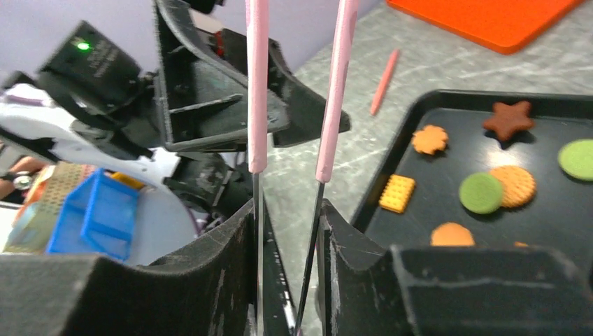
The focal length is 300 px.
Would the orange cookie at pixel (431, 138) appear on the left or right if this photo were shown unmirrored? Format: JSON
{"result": "right"}
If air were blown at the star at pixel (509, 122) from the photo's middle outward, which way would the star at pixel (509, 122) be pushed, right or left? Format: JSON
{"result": "right"}
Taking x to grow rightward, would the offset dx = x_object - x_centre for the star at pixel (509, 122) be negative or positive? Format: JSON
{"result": "positive"}
